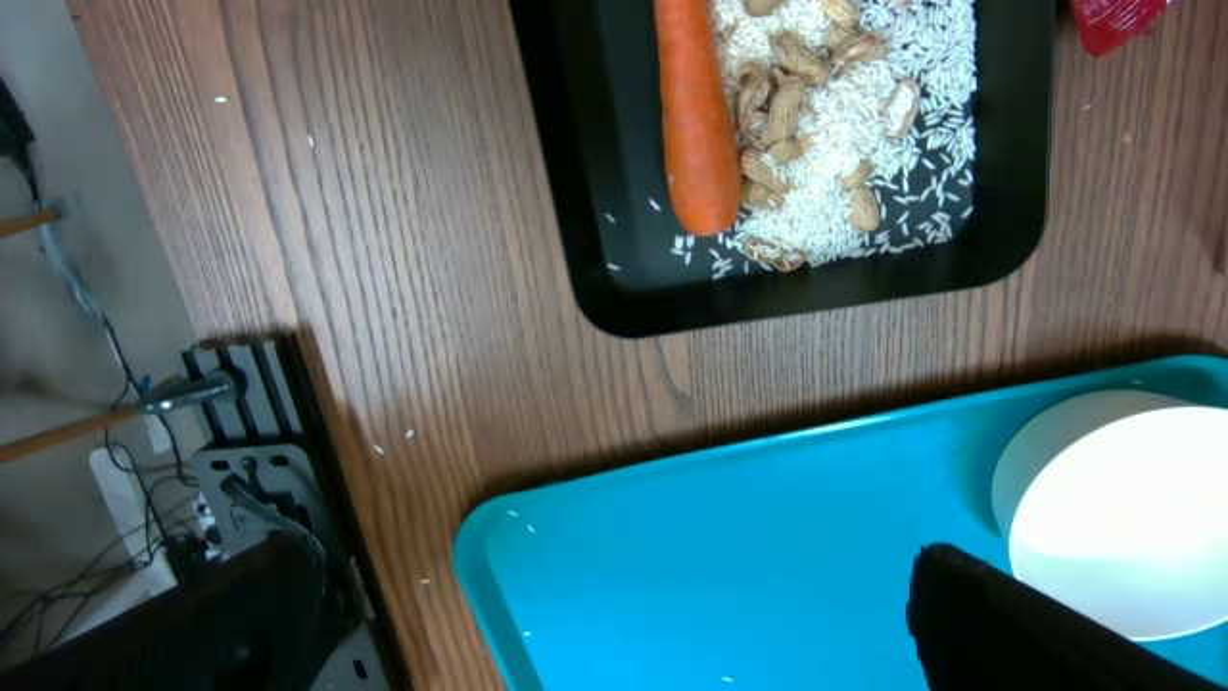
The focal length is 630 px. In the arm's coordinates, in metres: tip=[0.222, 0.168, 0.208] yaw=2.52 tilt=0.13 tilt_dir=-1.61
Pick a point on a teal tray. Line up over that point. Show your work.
Teal tray: pixel (701, 569)
Spot straight below the gripper: (648, 265)
Error right in the picture ≈ 0.035 m
Error up in the picture ≈ -0.174 m
Picture right, in the arm's axes = (cos(yaw), sin(yaw)) = (cos(2.52), sin(2.52)) = (-0.813, 0.582)
Picture up, in the arm's axes = (-sin(yaw), cos(yaw)) = (-0.582, -0.813)
Move = error right * picture right + error up * picture up = 0.035 * (-0.813, 0.582) + (-0.174) * (-0.582, -0.813) = (0.073, 0.162) m
New position = tip + move = (0.222, 0.168) + (0.073, 0.162) = (0.295, 0.330) m
Length of the move = sqrt(0.073^2 + 0.162^2) = 0.178 m
Lined up already (within 0.02 m)? 0.178 >= 0.02, so no
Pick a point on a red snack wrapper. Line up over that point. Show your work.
Red snack wrapper: pixel (1102, 27)
Spot straight below the gripper: (648, 265)
Error right in the picture ≈ 0.159 m
Error up in the picture ≈ 0.097 m
Picture right, in the arm's axes = (cos(yaw), sin(yaw)) = (cos(2.52), sin(2.52)) = (-0.813, 0.582)
Picture up, in the arm's axes = (-sin(yaw), cos(yaw)) = (-0.582, -0.813)
Move = error right * picture right + error up * picture up = 0.159 * (-0.813, 0.582) + 0.097 * (-0.582, -0.813) = (-0.186, 0.014) m
New position = tip + move = (0.222, 0.168) + (-0.186, 0.014) = (0.036, 0.182) m
Length of the move = sqrt((-0.186)^2 + 0.014^2) = 0.187 m
Lined up already (within 0.02 m)? 0.187 >= 0.02, so no
